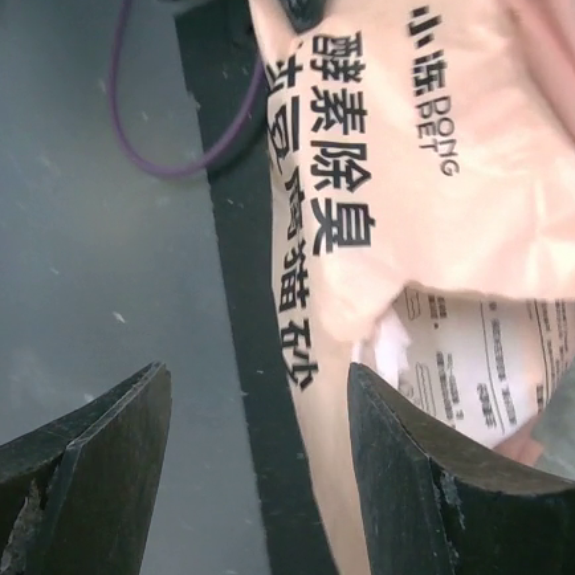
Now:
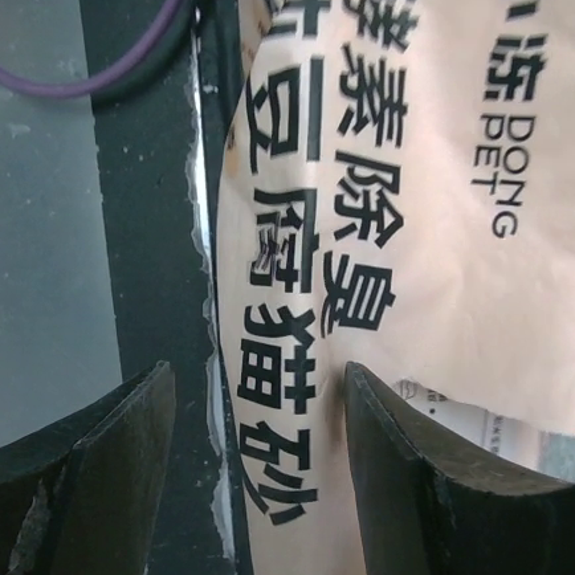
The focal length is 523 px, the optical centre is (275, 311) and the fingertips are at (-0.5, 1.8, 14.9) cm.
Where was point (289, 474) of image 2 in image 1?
[308, 348]
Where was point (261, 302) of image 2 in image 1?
[292, 247]
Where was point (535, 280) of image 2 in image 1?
[479, 197]
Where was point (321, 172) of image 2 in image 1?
[300, 155]
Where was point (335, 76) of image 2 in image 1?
[307, 102]
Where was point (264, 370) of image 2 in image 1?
[290, 286]
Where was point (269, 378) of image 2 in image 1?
[292, 289]
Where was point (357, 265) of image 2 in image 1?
[338, 203]
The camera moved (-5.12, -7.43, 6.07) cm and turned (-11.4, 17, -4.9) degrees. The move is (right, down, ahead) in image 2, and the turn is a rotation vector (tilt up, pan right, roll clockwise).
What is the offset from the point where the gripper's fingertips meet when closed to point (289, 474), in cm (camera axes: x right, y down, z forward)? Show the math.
In image 1: (308, 348)
Lens distortion: small
With the camera's turn undone = (308, 348) rotated by (11.4, -17, 4.9) degrees = (151, 238)
Shift in y = 238 - 474 = -236 px
Pixels from centre = 238 - 311 = -73 px
Depth = (focal length * move down - pixels from centre * move ahead) / shift = (523 * (-7.43) - (-73) * 6.07) / (-236) = (-3885.89 - (-443.11)) / (-236) = -3442.78 / (-236) = 14.6 cm
Right of the camera = (x - centre x) * depth / focal length = (289 - 275) * 14.6 / 523 = 0.4 cm
Down from the camera = (y - centre y) * depth / focal length = (474 - 311) * 14.6 / 523 = 4.6 cm
Offset = (right, down, depth) - fingertips = (0.4, 4.6, 14.6) - (-0.5, 1.8, 14.9) = (0.9, 2.8, -0.3) cm
Would the fingertips close on that exact spot? maybe
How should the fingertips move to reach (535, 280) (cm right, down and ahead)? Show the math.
In image 1: (479, 197)
Lens distortion: small
With the camera's turn undone = (479, 197) rotated by (11.4, -17, 4.9) degrees = (334, 105)
Shift in x = 334 - 535 = -201 px
Pixels from centre = 334 - 275 = 59 px
Depth = (focal length * move right - pixels from centre * move ahead) / shift = (523 * (-5.12) - 59 * 6.07) / (-201) = (-2677.76 - 358.13) / (-201) = -3035.89 / (-201) = 15.1 cm
Right of the camera = (x - centre x) * depth / focal length = (535 - 275) * 15.1 / 523 = 7.5 cm
Down from the camera = (y - centre y) * depth / focal length = (280 - 311) * 15.1 / 523 = -0.9 cm
Offset = (right, down, depth) - fingertips = (7.5, -0.9, 15.1) - (-0.5, 1.8, 14.9) = (8.0, -2.7, 0.2) cm
Would the fingertips close on that exact spot? no
